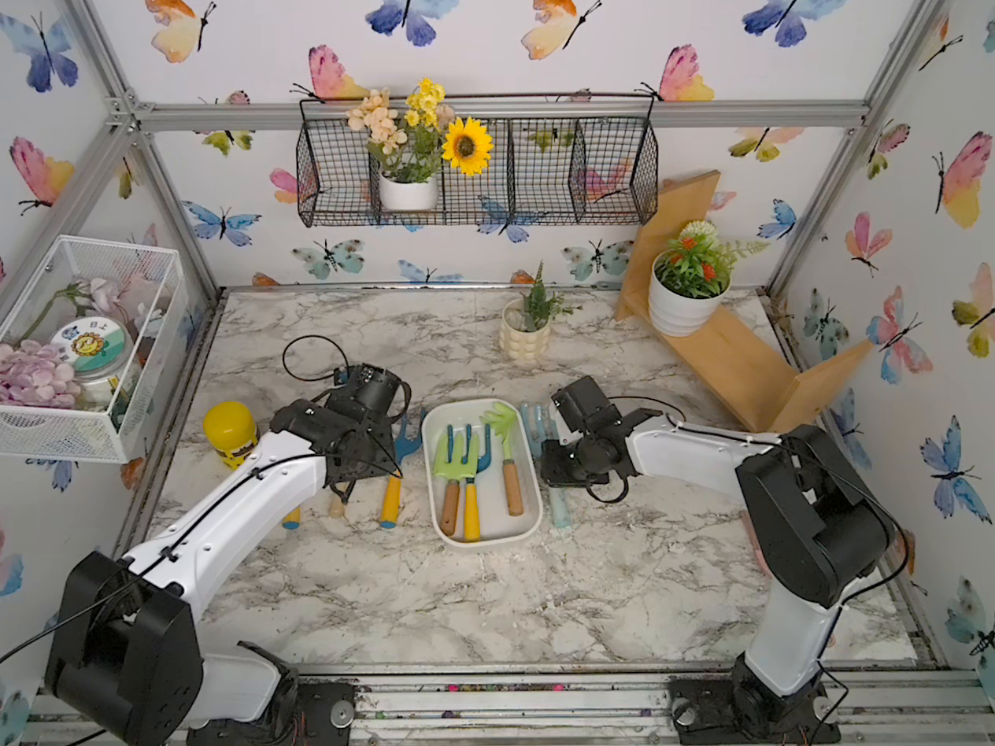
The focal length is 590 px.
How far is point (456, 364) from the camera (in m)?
1.122
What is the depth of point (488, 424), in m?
1.004
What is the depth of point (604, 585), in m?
0.860
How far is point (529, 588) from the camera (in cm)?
85.7
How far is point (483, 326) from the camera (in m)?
1.177
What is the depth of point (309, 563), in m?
0.882
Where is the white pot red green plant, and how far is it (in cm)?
(686, 287), 96.7 cm
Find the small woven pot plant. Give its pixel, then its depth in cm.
(525, 323), 104.4 cm
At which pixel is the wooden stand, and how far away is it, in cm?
(737, 361), 103.3 cm
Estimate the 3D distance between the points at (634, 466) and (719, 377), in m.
0.405
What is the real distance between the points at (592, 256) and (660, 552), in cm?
59.6
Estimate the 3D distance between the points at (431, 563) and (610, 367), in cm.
48.7
